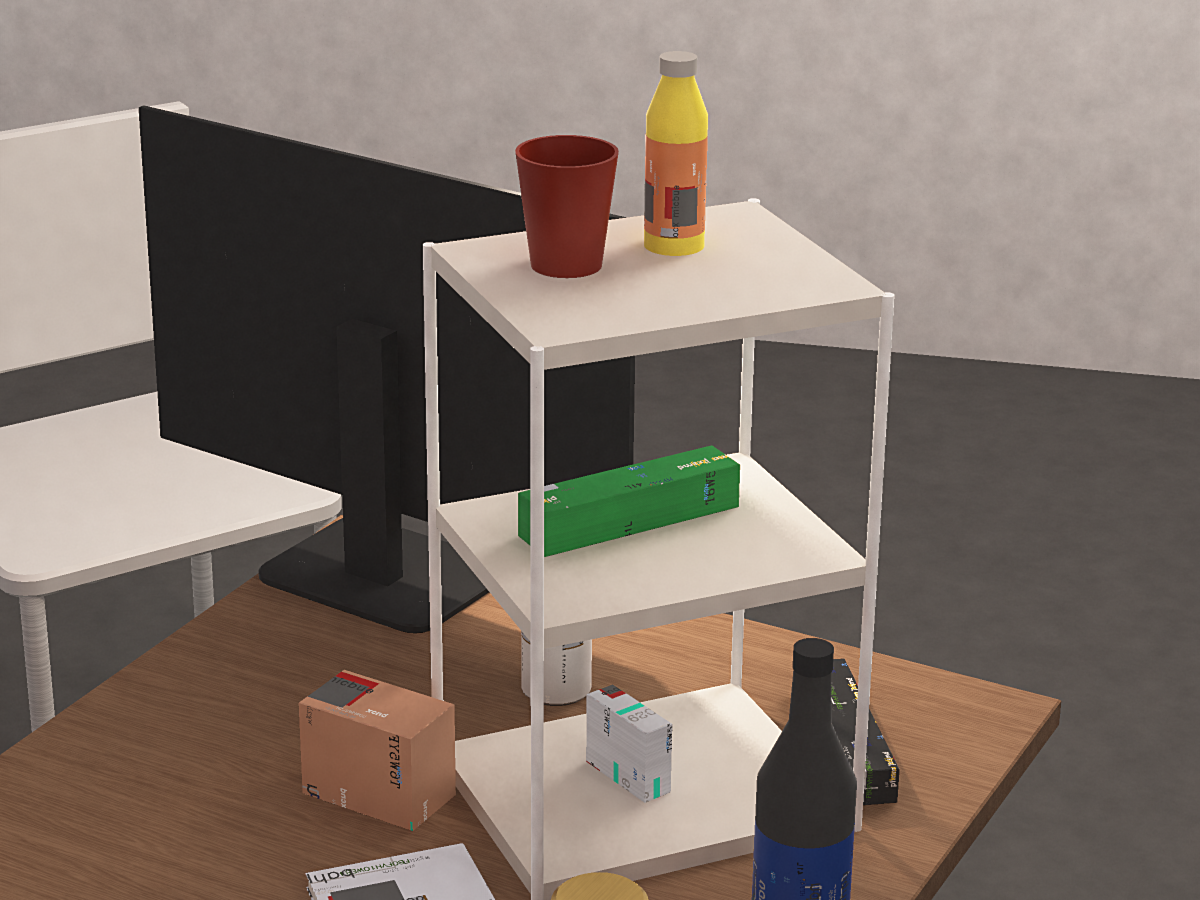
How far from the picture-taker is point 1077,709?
364.0 centimetres

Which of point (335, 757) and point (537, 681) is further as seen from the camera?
point (335, 757)

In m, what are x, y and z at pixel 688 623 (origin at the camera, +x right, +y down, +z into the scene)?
(0.088, 0.172, 2.591)

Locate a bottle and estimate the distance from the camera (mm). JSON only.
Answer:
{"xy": [806, 794], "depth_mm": 1946}

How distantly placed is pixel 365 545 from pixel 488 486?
6.49 inches

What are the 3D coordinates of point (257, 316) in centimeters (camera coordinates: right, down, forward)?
(-34.6, -13.5, 264.1)

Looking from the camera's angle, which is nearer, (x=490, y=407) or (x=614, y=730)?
(x=614, y=730)

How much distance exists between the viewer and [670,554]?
2165 millimetres

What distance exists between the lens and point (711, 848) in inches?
86.75

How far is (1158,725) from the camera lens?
3603mm

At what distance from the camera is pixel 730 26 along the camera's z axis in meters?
4.617

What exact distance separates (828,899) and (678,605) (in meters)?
0.265

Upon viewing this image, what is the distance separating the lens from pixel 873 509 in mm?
2124

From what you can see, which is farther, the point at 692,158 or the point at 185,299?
the point at 185,299

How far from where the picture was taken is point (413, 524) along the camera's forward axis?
13.592ft

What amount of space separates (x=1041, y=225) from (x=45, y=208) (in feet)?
6.660

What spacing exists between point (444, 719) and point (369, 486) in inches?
16.15

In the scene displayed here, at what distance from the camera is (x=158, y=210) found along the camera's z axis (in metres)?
2.667
